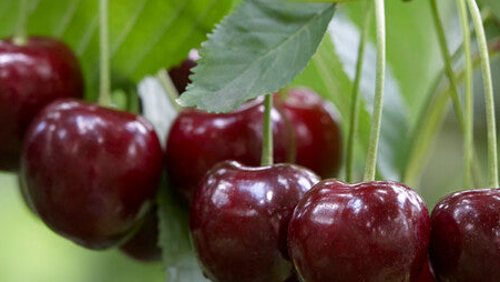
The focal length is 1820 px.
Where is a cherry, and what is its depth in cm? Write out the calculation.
Location: (91, 170)
Edge pixels: (52, 102), (125, 237)
Apparent size = sqrt((125 - 52)**2 + (237 - 102)**2) = 153 px
Actual size ~ 2.6 cm
Distance = focal length * actual size / apparent size = 1820 * 2.6 / 153 = 30.9 cm
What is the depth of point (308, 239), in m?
0.286
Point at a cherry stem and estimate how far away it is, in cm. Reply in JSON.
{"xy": [380, 60], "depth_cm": 29.9}
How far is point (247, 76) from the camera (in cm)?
29.7
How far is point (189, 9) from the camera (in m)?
0.332
